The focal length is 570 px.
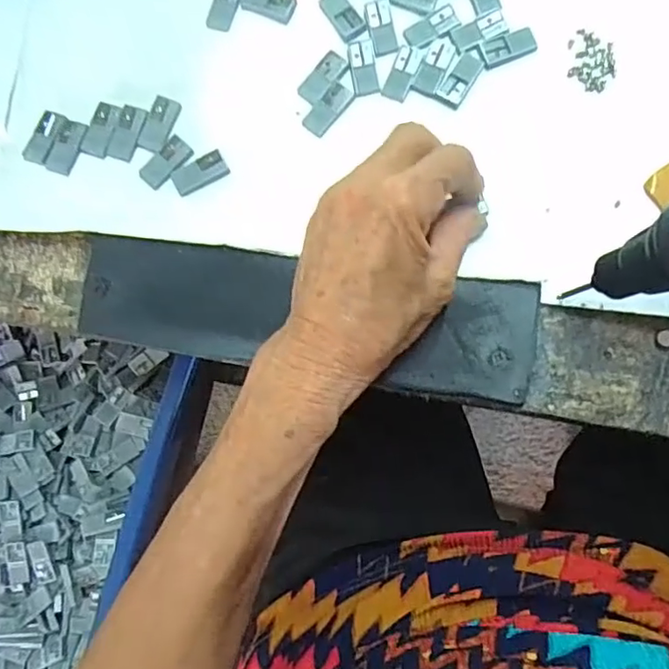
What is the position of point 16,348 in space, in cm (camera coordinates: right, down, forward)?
(-23.2, 1.1, 41.8)

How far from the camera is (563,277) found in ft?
0.87

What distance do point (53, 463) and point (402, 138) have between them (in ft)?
1.06

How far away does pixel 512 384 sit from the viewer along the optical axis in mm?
259

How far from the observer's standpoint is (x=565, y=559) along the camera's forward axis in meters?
0.32

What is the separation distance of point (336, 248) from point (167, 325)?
0.10 metres

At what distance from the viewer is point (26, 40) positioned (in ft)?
1.01

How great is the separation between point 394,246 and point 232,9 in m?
0.18

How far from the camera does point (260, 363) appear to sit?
23.8 centimetres

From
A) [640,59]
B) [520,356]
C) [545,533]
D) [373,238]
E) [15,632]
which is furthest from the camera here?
[15,632]

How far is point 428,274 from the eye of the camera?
23.1 centimetres

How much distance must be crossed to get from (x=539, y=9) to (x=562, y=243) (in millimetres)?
125

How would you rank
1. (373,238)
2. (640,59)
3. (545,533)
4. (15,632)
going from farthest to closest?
(15,632) > (545,533) > (640,59) > (373,238)

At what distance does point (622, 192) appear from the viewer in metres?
0.27

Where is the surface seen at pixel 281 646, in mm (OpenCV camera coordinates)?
(-32, 190, 350)

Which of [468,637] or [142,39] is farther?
[142,39]

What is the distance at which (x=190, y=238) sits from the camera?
274 millimetres

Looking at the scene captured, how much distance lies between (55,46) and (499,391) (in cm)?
29.0

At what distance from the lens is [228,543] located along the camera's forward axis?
0.716ft

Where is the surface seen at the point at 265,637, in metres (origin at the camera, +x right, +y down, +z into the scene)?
(-0.043, 0.188, 0.356)

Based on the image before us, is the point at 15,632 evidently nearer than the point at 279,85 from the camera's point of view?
No

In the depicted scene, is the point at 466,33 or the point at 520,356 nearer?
the point at 520,356

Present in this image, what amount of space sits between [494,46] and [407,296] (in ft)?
0.52
